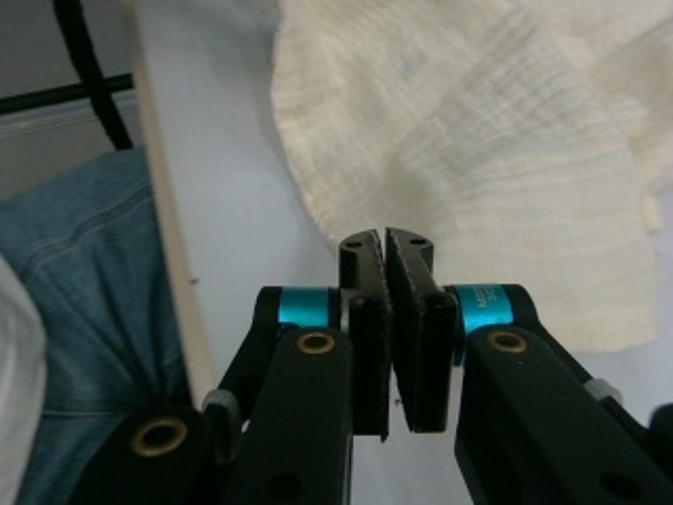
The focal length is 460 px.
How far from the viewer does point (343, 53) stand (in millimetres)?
219

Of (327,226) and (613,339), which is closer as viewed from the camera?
(613,339)

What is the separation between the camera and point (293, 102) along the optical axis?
213mm

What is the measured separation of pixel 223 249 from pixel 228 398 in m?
0.149

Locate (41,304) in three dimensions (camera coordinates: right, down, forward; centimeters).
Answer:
(-18.9, 3.3, 28.9)

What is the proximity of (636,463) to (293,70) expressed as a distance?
20.4 cm

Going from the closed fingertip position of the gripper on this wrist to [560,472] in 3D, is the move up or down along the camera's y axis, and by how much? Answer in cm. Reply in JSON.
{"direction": "down", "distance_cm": 1.6}

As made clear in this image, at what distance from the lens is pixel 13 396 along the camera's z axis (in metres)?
0.227

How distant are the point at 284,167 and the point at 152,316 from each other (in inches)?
6.27

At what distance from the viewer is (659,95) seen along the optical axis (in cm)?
22.1

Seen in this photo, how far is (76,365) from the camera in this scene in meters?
0.270

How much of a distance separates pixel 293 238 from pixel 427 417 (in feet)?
0.450

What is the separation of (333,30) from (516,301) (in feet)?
0.608

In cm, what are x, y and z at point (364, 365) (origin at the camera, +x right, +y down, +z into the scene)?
(0.5, 1.9, 7.9)

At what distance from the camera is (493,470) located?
6.4cm

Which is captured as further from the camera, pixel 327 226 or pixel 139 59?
pixel 139 59

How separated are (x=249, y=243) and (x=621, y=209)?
0.498ft

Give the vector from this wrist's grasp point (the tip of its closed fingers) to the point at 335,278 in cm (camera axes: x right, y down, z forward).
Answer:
(-0.9, 0.5, 8.2)

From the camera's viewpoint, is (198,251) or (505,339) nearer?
(505,339)

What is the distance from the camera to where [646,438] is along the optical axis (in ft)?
0.181

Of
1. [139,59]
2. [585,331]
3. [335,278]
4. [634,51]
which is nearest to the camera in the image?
[585,331]

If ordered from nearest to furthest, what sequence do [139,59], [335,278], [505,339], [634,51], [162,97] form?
1. [505,339]
2. [335,278]
3. [634,51]
4. [162,97]
5. [139,59]

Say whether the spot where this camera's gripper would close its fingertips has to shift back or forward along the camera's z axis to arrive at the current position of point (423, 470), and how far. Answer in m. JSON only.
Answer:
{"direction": "forward", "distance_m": 0.038}

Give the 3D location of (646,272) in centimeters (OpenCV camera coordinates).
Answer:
(11.6, 0.7, 17.1)

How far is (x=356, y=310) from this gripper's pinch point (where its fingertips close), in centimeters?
3.6

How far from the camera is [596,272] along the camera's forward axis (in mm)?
165

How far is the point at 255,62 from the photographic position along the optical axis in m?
0.289
